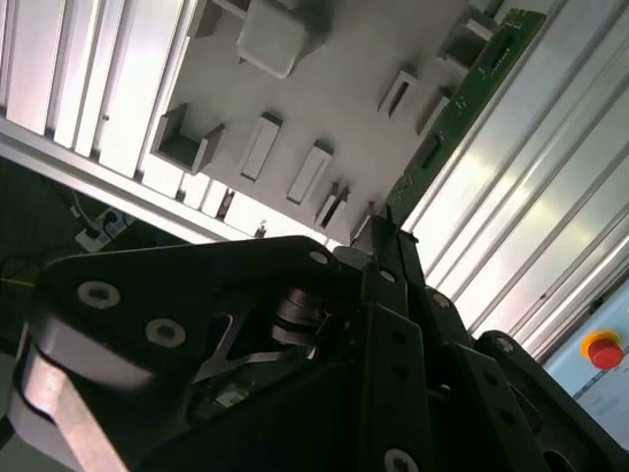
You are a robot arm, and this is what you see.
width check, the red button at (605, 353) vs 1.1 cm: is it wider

Yes.

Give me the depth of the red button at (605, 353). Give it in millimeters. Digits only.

423

